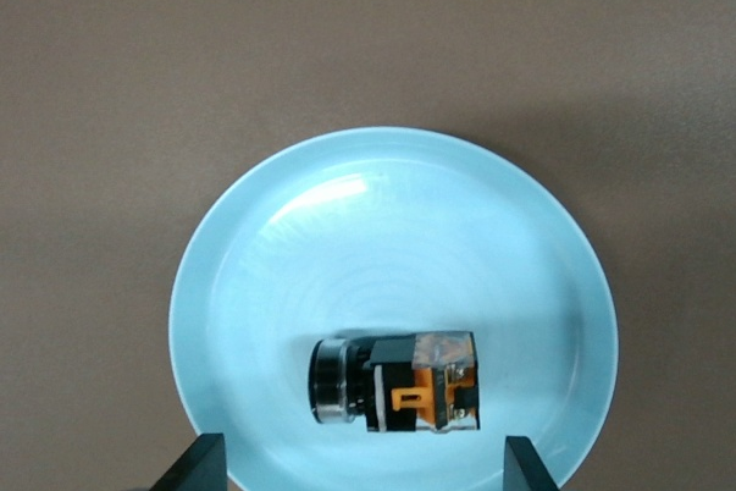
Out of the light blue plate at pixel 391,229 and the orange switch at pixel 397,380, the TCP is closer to the orange switch.
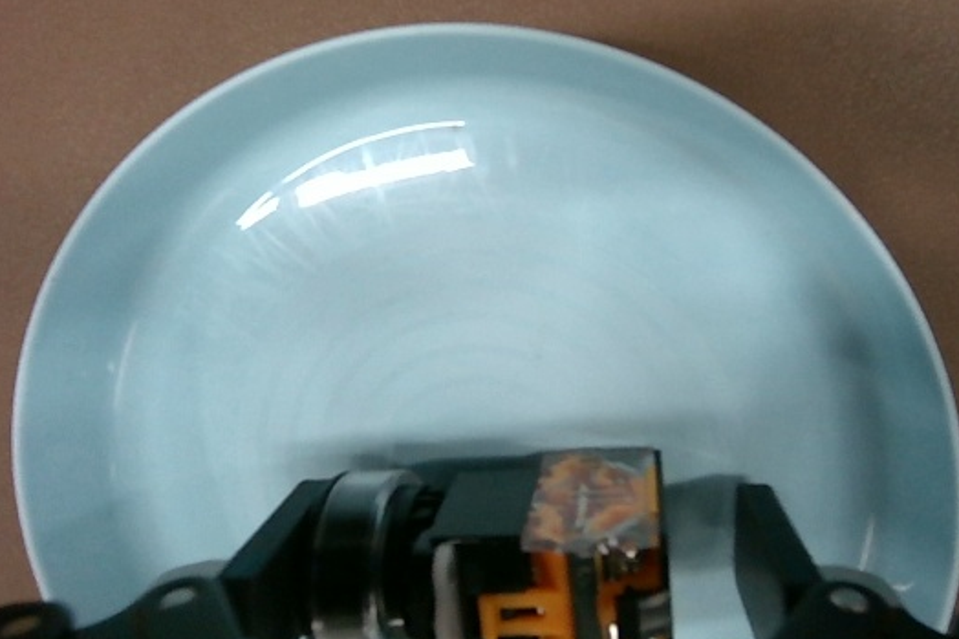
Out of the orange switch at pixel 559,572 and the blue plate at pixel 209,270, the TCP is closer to the orange switch.
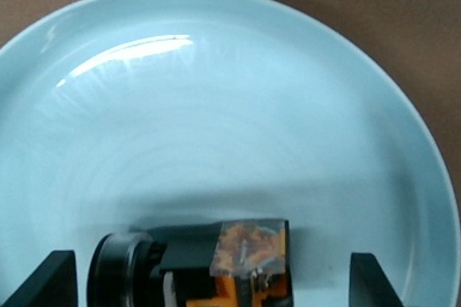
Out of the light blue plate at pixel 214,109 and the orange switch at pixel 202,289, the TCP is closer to the orange switch.
